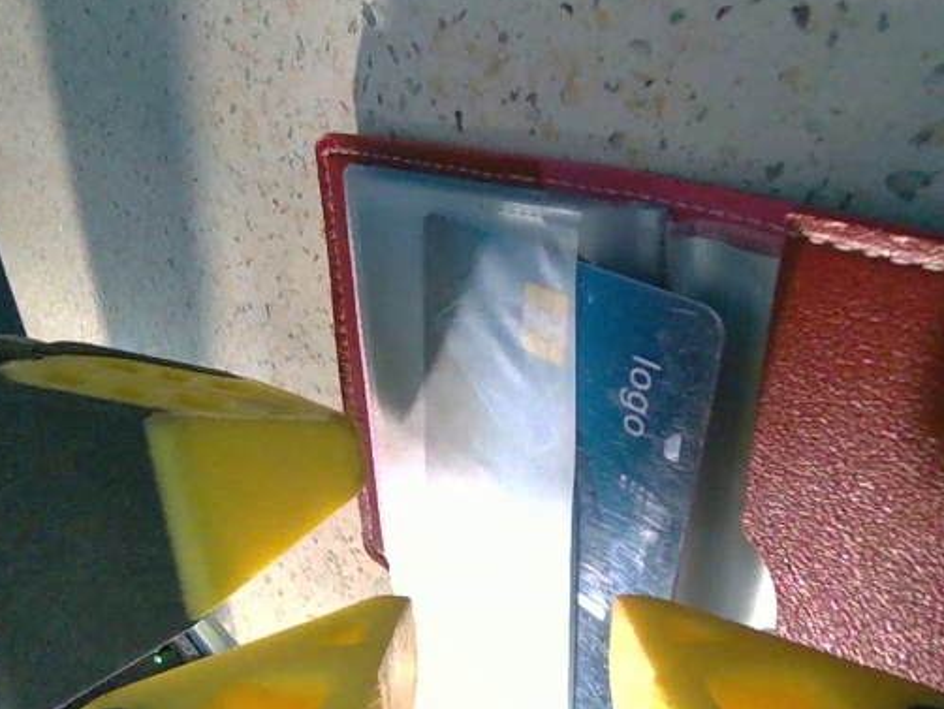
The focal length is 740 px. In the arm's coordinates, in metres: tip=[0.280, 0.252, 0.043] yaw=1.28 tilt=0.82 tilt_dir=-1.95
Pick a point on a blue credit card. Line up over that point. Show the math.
Blue credit card: pixel (651, 343)
Spot straight below the gripper: (627, 553)
Error right in the picture ~ 0.003 m
Error up in the picture ~ 0.033 m
Picture right, in the arm's axes = (cos(yaw), sin(yaw)) = (cos(1.28), sin(1.28)) = (0.287, 0.958)
Picture up, in the arm's axes = (-sin(yaw), cos(yaw)) = (-0.958, 0.287)
Move = error right * picture right + error up * picture up = 0.003 * (0.287, 0.958) + 0.033 * (-0.958, 0.287) = (-0.031, 0.012) m
Goal = tip + move = (0.280, 0.252) + (-0.031, 0.012) = (0.249, 0.264) m
Length of the move = sqrt((-0.031)**2 + 0.012**2) = 0.033 m
Lined up to begin with (within 0.02 m)? 0.033 >= 0.02, so no
